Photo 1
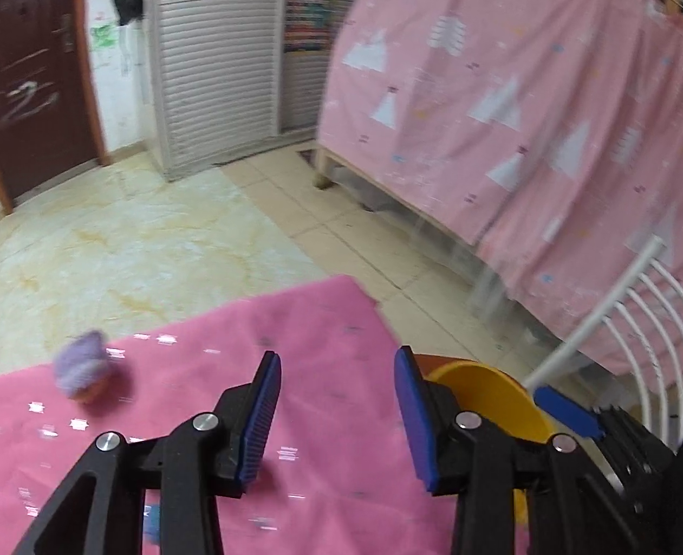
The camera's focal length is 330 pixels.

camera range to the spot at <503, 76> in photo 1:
35.9 inches.
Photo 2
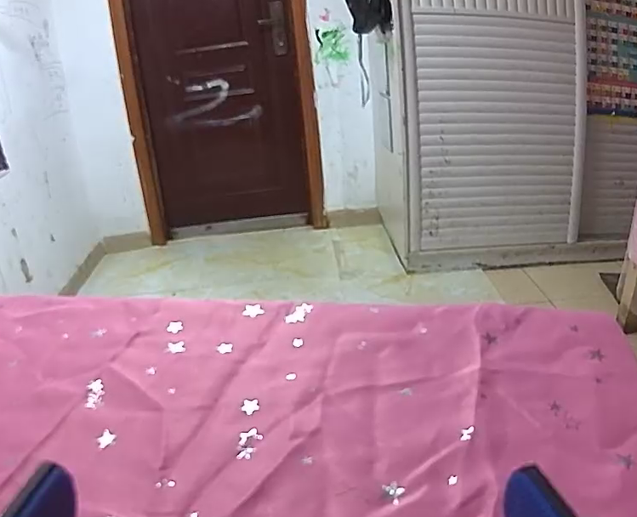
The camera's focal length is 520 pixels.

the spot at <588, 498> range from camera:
8.3 inches.
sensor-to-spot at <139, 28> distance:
89.3 inches.
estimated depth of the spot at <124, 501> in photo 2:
9.1 inches.
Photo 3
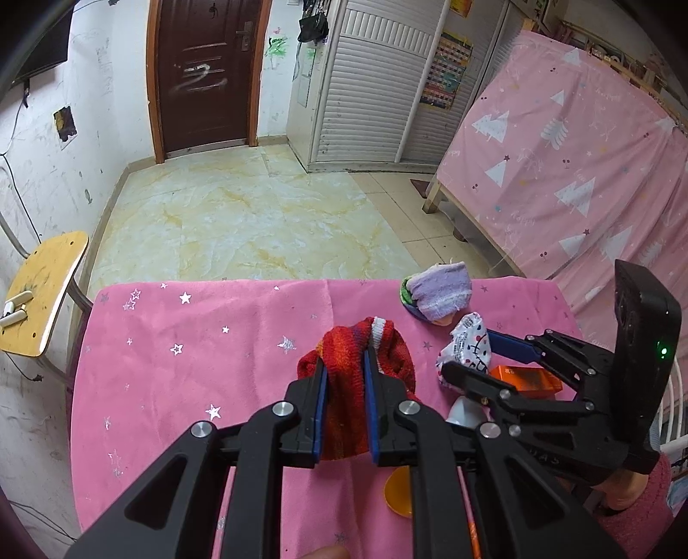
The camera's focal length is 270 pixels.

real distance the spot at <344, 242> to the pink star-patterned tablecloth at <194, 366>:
49.9 inches.
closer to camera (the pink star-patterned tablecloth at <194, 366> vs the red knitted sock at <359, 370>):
The red knitted sock.
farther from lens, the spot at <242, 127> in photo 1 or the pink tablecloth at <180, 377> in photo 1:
The spot at <242, 127> in photo 1.
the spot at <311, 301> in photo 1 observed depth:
12.0 inches.
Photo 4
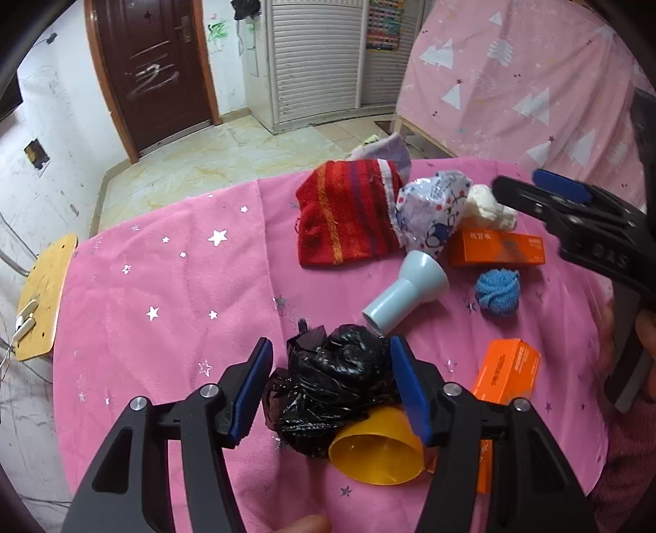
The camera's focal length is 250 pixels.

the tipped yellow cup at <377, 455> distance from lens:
3.7 inches.
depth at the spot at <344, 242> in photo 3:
54.4 inches.
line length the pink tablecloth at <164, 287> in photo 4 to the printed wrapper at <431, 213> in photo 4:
7.0 inches.
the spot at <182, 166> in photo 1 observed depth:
66.6 inches.
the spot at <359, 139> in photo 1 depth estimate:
54.6 inches.
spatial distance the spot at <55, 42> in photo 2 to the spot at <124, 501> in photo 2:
101.0 inches.
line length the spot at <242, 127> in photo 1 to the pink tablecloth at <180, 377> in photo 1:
75.0 inches.
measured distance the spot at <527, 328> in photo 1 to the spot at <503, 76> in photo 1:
38.6 inches.
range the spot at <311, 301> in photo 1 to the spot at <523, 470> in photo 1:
10.0 inches.
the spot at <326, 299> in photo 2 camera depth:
77.8 inches.
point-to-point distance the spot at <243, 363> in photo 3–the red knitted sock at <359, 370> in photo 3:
4.0 inches.
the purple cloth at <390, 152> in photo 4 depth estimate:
6.4 inches.
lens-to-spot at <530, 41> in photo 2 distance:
69.2 inches.
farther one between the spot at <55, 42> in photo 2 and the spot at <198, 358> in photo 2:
The spot at <55, 42> in photo 2.
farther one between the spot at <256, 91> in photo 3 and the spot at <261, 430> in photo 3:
The spot at <256, 91> in photo 3.
